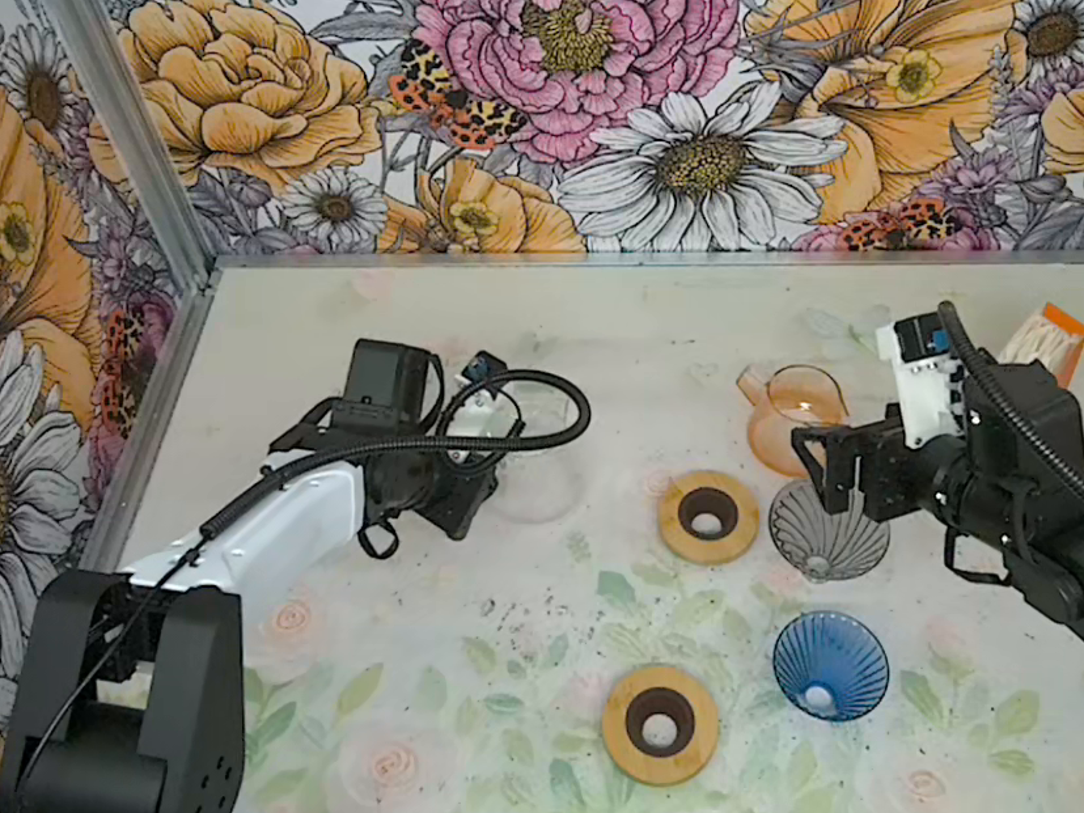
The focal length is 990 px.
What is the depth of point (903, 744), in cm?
86.6
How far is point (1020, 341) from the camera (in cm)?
101.8
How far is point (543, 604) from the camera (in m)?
0.946
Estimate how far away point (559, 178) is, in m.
1.191
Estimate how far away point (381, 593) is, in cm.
95.3
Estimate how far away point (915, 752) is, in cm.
86.3
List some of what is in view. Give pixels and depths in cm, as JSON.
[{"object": "blue ribbed dripper", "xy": [835, 670], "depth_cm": 87.0}]
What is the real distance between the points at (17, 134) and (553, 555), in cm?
63.8
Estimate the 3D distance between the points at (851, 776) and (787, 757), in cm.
5.5
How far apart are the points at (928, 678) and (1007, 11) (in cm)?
67.0
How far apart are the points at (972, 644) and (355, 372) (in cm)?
61.1
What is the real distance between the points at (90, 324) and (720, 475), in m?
0.678
